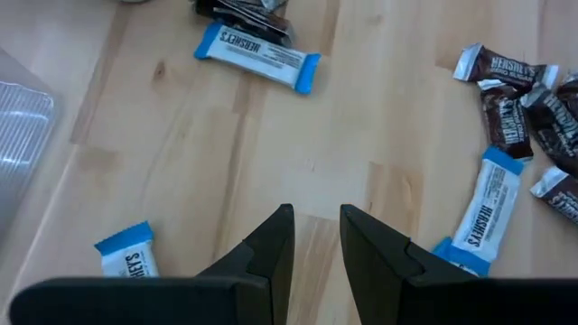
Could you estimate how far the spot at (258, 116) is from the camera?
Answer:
223 millimetres
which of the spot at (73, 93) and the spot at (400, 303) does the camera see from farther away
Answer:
the spot at (73, 93)
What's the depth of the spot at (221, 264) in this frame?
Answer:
63 millimetres
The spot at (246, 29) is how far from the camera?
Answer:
225 millimetres
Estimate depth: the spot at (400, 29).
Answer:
247 millimetres
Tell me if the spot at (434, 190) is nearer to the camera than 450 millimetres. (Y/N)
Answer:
Y
